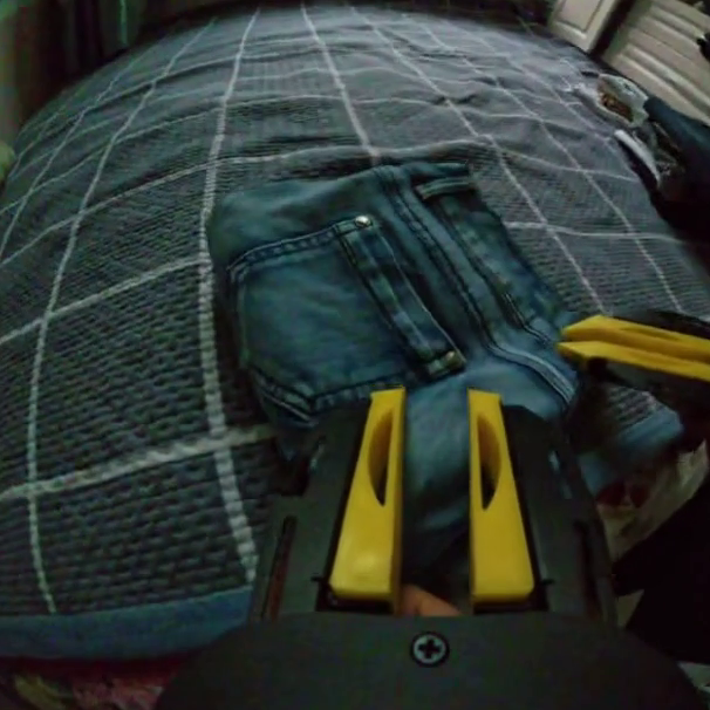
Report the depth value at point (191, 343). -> The camera is 13.4 inches from point (191, 343).
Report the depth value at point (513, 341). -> The camera is 11.7 inches from point (513, 341).
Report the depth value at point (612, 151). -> The camera is 26.3 inches from point (612, 151).
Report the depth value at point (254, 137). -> The camera is 20.2 inches from point (254, 137).
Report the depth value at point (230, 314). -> The camera is 12.1 inches from point (230, 314).
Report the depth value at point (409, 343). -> The camera is 11.0 inches from point (409, 343).
